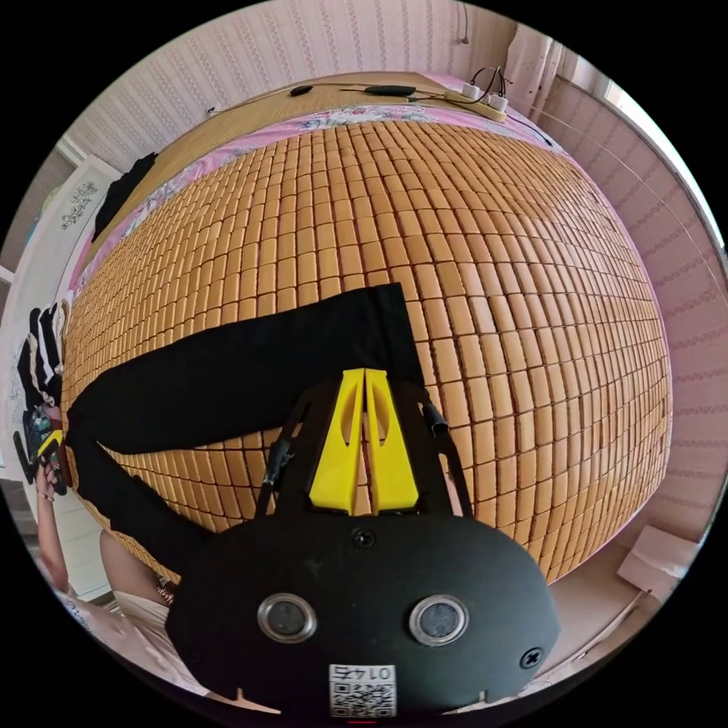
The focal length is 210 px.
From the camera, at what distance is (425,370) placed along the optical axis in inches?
7.63

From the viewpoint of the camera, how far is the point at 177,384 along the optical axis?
20.5 centimetres

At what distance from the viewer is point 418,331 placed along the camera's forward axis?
19.9 cm

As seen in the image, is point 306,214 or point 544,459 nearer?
point 544,459

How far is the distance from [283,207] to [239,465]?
0.335 metres

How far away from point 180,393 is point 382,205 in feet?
1.127

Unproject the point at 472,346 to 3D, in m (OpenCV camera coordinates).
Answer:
(0.104, -0.023, 0.193)

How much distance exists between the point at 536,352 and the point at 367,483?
0.733ft

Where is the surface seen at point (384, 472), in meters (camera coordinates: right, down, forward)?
(0.006, 0.033, 0.066)

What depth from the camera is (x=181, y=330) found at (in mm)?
224

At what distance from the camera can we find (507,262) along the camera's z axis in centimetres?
20.3

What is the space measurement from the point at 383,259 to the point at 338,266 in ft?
0.161

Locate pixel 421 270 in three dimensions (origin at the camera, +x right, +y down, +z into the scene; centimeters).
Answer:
(5.8, -10.5, 20.7)

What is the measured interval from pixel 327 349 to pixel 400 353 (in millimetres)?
68

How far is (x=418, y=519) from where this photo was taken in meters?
0.047

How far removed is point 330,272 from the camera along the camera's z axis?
0.215 meters

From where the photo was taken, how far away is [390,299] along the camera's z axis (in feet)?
0.672

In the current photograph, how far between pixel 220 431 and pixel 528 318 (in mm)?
360

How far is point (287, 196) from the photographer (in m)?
0.241
